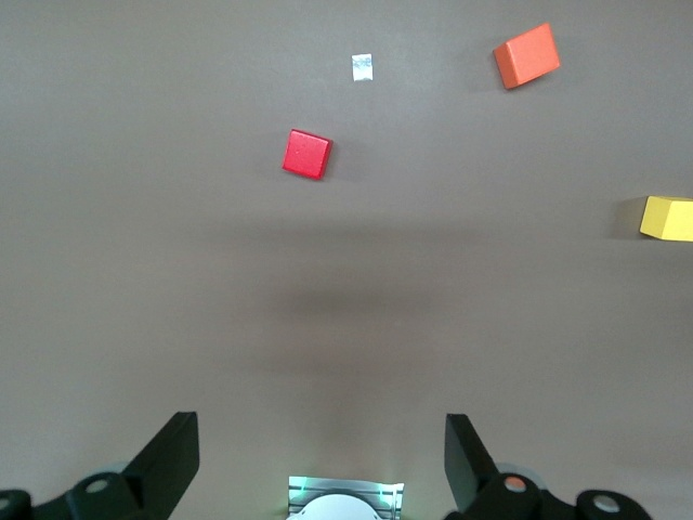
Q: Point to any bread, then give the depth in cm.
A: This photo doesn't show any bread.
Q: What's the camera's distance to the spot at pixel column 607, row 155?
A: Depth: 53.5 cm.
Q: Point to the yellow cube.
A: column 667, row 218
Q: Any idea how far the spot at pixel column 654, row 57 is from the spot at pixel column 106, row 490?
A: ~65.3 cm
Q: Locate a red cube and estimate the distance from the camera (cm).
A: column 308, row 155, 52.4 cm
